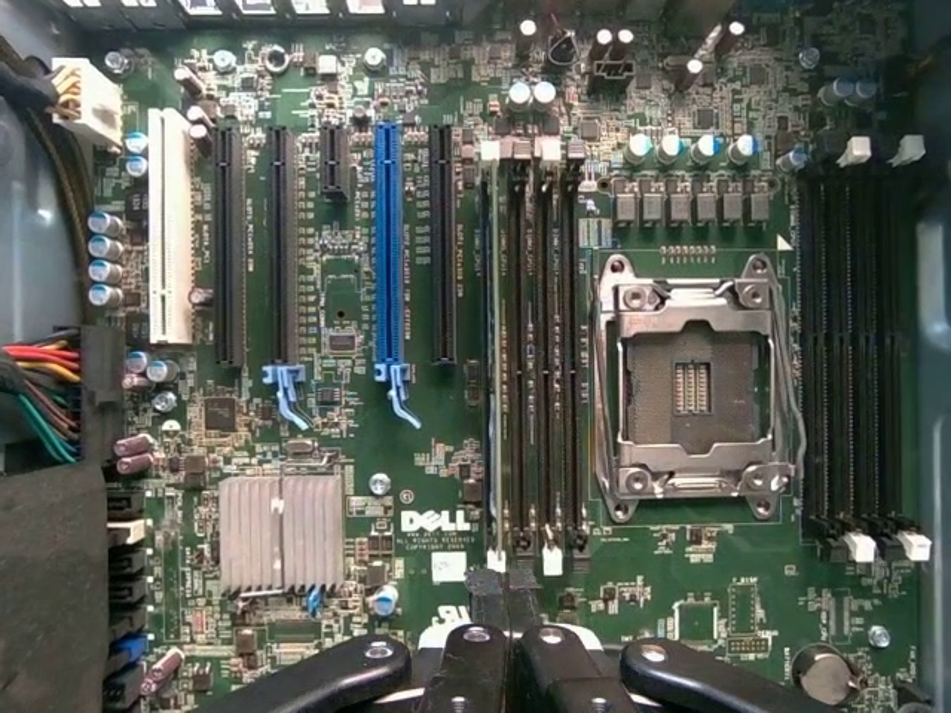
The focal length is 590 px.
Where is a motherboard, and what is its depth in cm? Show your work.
Position in the image: (537, 296)
Endpoints: (128, 356), (913, 356)
Size in the image = 913 - 128 = 785 px
Actual size ~ 30.8 cm
Distance from the camera = focal length * actual size / size in the image = 590 * 30.8 / 785 = 23.1 cm
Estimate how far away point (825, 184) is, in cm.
22.9
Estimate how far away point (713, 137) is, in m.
0.224
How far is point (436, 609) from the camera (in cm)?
22.9
